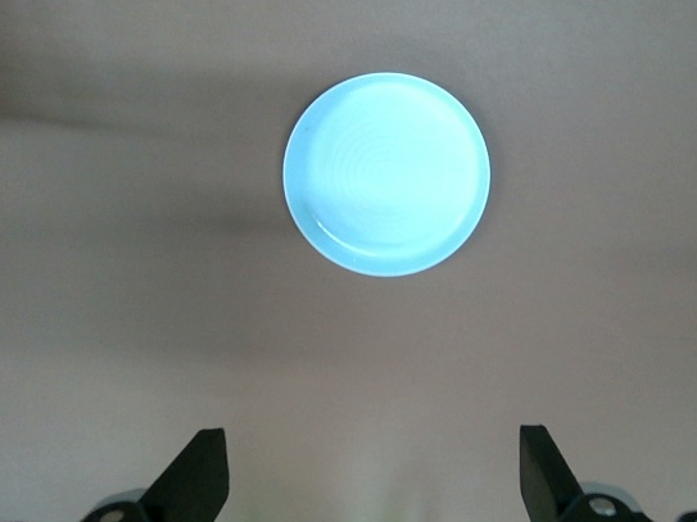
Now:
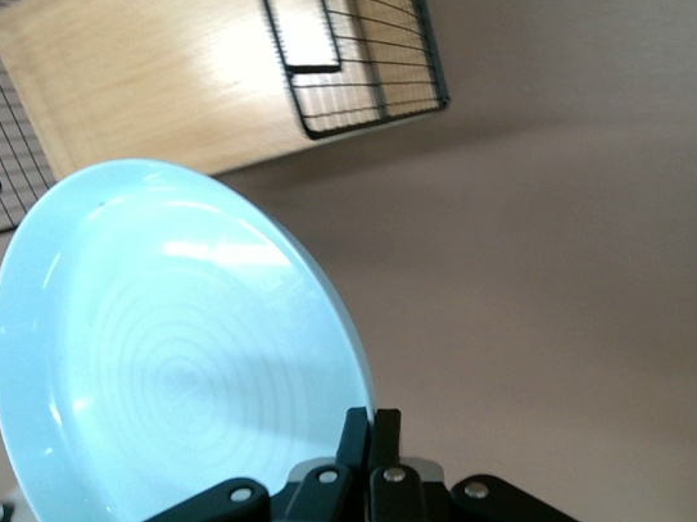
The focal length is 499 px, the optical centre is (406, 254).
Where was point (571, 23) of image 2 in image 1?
[18, 22]
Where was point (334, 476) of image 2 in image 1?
on the gripper
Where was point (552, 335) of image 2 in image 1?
[58, 316]
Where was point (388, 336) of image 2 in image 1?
out of view
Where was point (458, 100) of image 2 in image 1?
out of view
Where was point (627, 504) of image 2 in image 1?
[153, 464]
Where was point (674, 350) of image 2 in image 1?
[164, 328]
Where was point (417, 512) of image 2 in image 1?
on the gripper
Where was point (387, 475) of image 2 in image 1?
on the gripper
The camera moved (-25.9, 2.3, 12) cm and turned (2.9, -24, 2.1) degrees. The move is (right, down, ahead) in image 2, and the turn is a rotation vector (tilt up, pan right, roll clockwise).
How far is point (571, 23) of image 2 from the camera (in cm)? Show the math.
Same point in image 1: (18, 22)
Lens distortion: small
Without the rotation = (18, 22) rotated by (-2.9, 24, -2.1) degrees = (281, 100)
Shift in x = 281 - 571 = -290 px
Pixels from centre = 281 - 406 = -125 px
Depth = (focal length · move right - pixels from centre · move ahead) / shift = (499 · (-25.9) - (-125) · 12) / (-290) = (-12924.1 - (-1500)) / (-290) = -11424.1 / (-290) = 39.4 cm
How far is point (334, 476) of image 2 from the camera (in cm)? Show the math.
Same point in image 1: it moves with the camera, so can't triangulate
Depth by eye ≈ 11.6 cm
